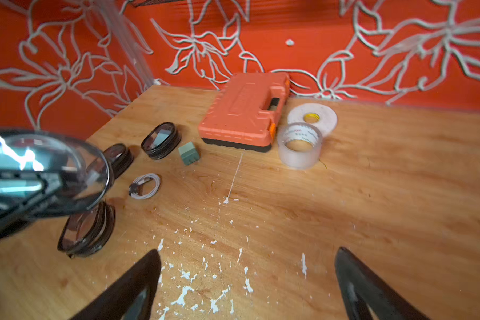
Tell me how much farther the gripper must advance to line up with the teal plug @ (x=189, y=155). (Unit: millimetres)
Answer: 325mm.
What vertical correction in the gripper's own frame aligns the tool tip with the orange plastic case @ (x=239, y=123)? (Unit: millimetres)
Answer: Down: 39mm.
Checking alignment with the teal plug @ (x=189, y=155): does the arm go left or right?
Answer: Left.
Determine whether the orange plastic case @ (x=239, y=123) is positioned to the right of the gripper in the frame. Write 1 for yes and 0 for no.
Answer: 0
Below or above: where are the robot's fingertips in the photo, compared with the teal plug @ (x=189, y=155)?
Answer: Below.
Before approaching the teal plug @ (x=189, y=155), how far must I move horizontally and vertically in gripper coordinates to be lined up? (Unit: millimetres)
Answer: Left: 147mm, down: 103mm.
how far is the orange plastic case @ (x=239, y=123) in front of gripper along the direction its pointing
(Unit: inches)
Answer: 14.0in.
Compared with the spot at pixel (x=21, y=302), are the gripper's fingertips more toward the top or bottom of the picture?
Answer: Top.
